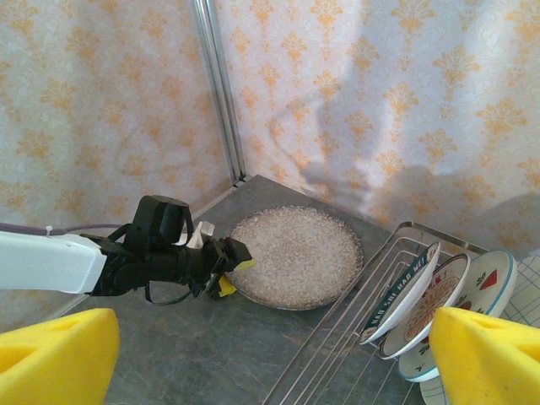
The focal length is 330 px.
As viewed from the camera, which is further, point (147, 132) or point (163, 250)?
point (147, 132)

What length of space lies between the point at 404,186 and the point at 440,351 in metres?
0.564

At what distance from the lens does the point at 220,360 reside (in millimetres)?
517

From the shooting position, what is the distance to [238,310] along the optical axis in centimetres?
58.3

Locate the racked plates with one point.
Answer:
(422, 299)

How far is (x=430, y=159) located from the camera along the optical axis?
1.809ft

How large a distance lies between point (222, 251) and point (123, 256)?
0.161 metres

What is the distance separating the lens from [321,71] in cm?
60.4

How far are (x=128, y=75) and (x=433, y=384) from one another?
2.315 feet

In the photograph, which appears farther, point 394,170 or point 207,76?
point 207,76

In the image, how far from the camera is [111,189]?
0.693m

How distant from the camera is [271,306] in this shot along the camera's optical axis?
0.557 metres

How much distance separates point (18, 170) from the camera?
1.814 ft

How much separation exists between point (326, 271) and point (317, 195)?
237 mm

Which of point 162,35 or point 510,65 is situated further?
point 162,35

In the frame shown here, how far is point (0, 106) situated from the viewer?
1.659ft

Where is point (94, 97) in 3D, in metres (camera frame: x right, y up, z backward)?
(-0.330, 0.188, -0.601)

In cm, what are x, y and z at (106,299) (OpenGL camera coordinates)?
(-32.2, -19.4, -63.3)
